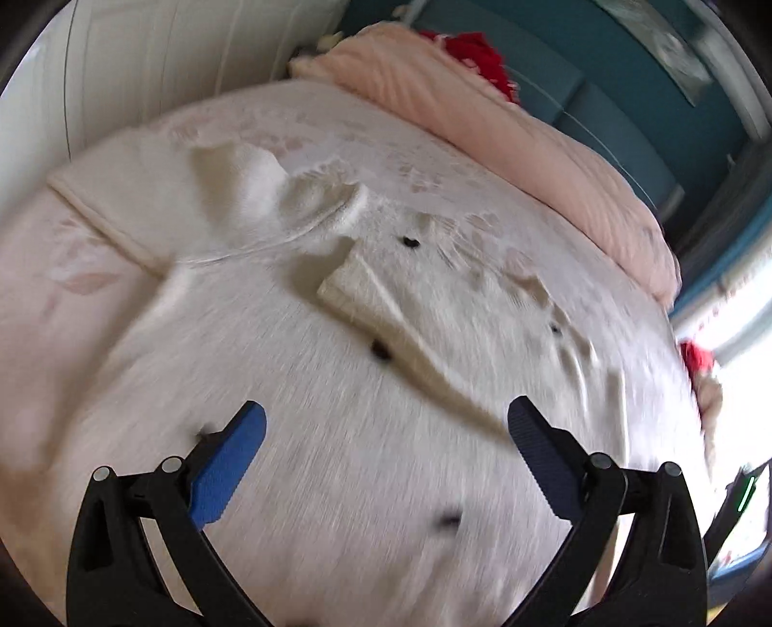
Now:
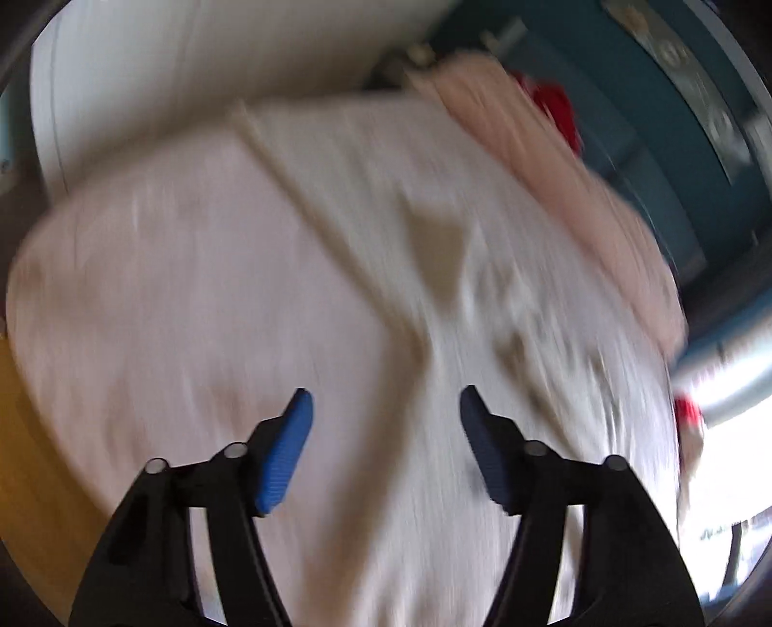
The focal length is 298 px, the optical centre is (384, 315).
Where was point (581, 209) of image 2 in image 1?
[521, 152]
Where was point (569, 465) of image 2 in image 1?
on the gripper
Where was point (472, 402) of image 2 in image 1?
on the gripper
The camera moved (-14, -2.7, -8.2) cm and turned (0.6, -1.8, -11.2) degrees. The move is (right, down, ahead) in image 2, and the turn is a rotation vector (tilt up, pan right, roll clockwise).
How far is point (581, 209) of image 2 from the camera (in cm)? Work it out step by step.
Match in image 1: (521, 152)
Lens distortion: too large to triangulate
Estimated depth ≈ 75.7 cm
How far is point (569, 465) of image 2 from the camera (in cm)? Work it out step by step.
Match in image 1: it moves with the camera, so can't triangulate
Estimated depth ≈ 6.5 cm
